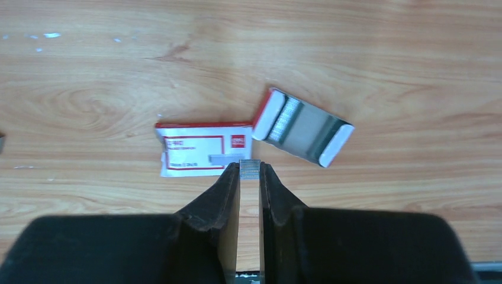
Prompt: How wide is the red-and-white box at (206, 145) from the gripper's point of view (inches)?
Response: 1.6 in

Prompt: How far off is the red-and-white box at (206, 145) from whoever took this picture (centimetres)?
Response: 18.1 cm

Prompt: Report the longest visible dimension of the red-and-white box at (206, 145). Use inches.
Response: 2.5 in

